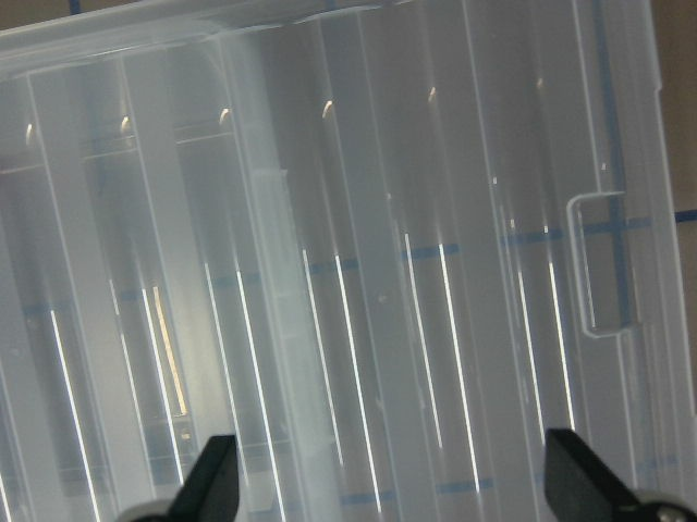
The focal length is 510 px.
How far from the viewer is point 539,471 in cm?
49.8

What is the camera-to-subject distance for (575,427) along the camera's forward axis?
1.615 ft

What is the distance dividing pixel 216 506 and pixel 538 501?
47.3cm

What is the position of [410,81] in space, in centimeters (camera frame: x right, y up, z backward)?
(5.4, 16.6, -46.6)

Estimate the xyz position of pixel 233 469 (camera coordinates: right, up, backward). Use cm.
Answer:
(-3.2, -5.8, -14.0)

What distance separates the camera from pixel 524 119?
466 millimetres

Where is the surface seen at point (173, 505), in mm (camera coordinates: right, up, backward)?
(-39, -54, -112)

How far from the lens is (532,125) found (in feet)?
1.532

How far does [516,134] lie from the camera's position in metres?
0.468

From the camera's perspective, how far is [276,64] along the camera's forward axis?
18.22 inches

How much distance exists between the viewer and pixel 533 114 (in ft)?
1.528

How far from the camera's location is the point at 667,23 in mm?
452

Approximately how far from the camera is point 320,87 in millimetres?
468

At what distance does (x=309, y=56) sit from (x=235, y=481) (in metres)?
0.406
